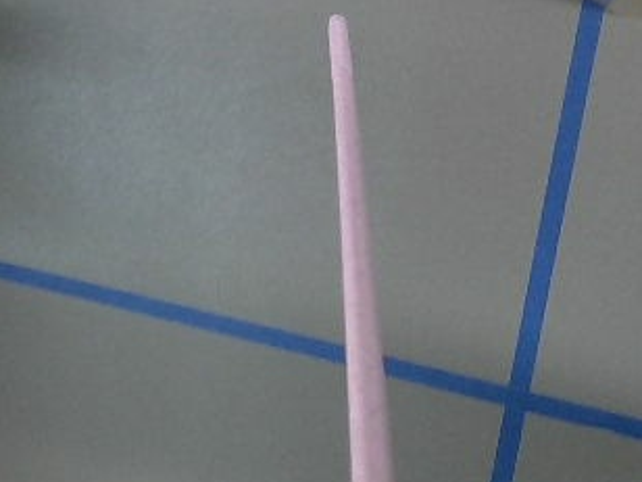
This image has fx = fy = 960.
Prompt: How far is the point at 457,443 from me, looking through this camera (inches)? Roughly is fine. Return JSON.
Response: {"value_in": 19}

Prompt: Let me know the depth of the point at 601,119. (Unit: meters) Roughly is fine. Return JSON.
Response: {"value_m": 0.44}

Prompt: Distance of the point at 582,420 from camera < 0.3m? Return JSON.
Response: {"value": false}

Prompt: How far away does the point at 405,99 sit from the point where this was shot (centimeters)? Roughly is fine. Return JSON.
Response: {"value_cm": 47}

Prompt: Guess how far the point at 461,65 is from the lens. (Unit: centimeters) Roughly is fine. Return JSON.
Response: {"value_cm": 46}

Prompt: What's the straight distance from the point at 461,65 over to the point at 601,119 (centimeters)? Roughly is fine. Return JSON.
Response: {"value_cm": 7}

